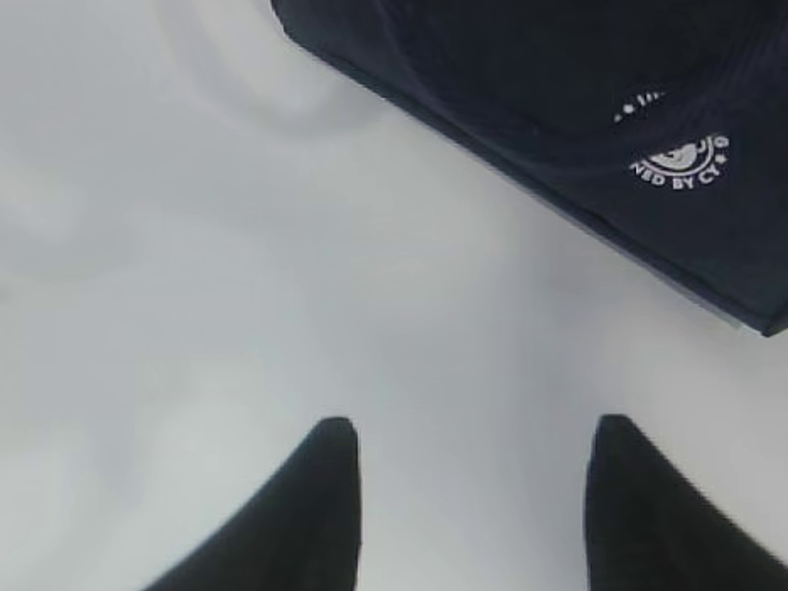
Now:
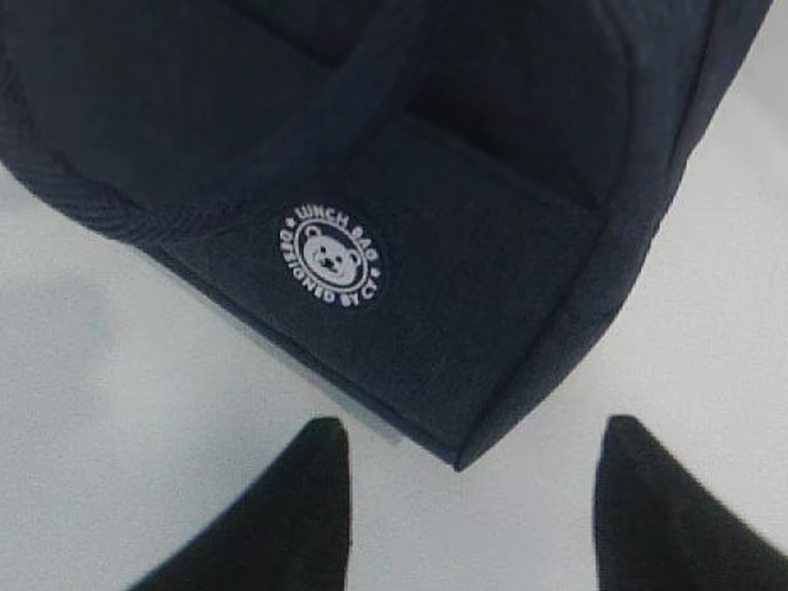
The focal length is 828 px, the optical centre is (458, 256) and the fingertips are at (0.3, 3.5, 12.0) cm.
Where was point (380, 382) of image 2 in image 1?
[698, 258]
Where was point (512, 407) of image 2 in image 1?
out of view
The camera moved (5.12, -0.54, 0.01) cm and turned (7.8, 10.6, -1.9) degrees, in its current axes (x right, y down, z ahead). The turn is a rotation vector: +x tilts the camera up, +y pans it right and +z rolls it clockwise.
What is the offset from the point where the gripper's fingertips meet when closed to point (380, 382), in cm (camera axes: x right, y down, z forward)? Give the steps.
In image 1: (698, 258)
Lens distortion: small
Corrected for the turn = (698, 258) rotated by (-7.8, -10.6, 1.9) degrees = (538, 375)
Shift in x = 538 - 380 = 158 px
Pixels from centre = 538 - 458 = 80 px
Depth = (focal length * move right - pixels from centre * move ahead) / shift = (828 * 5.12 - 80 * 0.01) / 158 = (4239.36 - 0.8) / 158 = 4238.56 / 158 = 26.8 cm
Right of the camera = (x - centre x) * depth / focal length = (380 - 458) * 26.8 / 828 = -2.5 cm
Down from the camera = (y - centre y) * depth / focal length = (382 - 256) * 26.8 / 828 = 4.1 cm
From the fingertips = (right, down, depth) - fingertips = (-2.5, 4.1, 26.8) - (0.3, 3.5, 12.0) = (-2.8, 0.6, 14.8) cm
Between the fingers? no
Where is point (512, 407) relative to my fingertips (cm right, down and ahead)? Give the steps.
In image 1: out of view, so can't triangulate
Estimated depth ~ 25.4 cm
Right of the camera = (x - centre x) * depth / focal length = (512 - 458) * 25.4 / 828 = 1.7 cm
Down from the camera = (y - centre y) * depth / focal length = (407 - 256) * 25.4 / 828 = 4.6 cm
From the fingertips = (right, down, depth) - fingertips = (1.7, 4.6, 25.4) - (0.3, 3.5, 12.0) = (1.4, 1.1, 13.4) cm
Between the fingers? no
